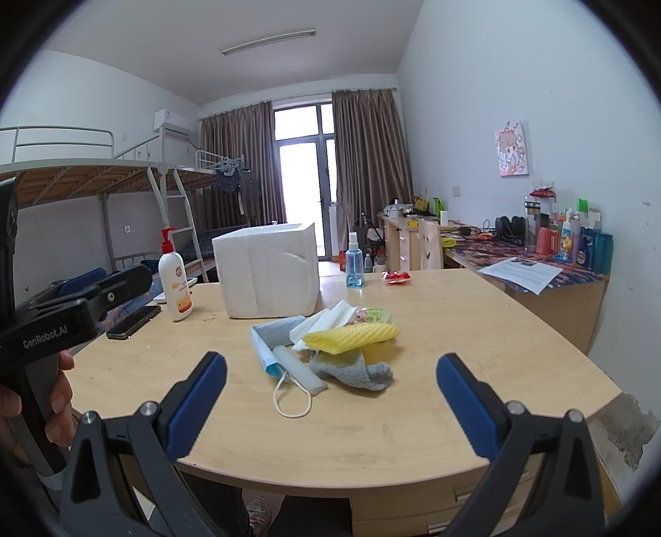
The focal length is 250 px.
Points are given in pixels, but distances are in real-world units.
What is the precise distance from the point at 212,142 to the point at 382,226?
3.100m

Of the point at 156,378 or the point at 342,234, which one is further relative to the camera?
the point at 342,234

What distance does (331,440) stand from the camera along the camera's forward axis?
0.199 metres

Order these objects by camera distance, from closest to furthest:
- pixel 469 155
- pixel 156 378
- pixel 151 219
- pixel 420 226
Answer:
pixel 156 378 → pixel 420 226 → pixel 469 155 → pixel 151 219

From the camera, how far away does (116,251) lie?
2.017 metres

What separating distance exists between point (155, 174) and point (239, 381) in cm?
225.0

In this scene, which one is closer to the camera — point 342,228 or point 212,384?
point 212,384

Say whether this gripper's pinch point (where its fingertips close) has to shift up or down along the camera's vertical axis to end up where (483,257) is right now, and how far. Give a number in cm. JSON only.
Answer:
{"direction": "up", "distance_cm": 12.2}

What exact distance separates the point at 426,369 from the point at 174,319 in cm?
49.2

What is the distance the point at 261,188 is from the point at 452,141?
111.92 inches

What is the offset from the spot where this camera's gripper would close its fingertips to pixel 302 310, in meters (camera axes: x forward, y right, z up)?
(0.328, -0.053, -0.016)

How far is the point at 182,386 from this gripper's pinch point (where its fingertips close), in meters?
0.077

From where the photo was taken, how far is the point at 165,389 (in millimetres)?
265

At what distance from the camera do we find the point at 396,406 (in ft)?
0.764

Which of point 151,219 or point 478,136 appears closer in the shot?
point 478,136

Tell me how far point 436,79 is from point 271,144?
8.621 ft

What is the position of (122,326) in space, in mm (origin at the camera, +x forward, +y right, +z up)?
(422, -470, -102)

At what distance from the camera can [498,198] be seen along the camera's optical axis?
4.232 ft

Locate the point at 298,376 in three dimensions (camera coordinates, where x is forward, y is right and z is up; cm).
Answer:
(28.6, -3.9, -11.3)

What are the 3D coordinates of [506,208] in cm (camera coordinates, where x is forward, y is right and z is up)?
(120.4, 105.1, 43.7)

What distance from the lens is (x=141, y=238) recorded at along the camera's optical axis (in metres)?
2.439

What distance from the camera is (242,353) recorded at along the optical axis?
0.352 meters

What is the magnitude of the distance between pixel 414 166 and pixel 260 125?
2431mm

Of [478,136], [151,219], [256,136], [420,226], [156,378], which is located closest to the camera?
[156,378]

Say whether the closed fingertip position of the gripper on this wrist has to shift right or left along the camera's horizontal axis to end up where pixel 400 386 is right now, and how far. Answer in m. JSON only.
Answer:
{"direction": "right", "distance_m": 0.078}

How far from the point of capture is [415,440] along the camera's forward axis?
18.7cm

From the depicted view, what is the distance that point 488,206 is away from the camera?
1.425m
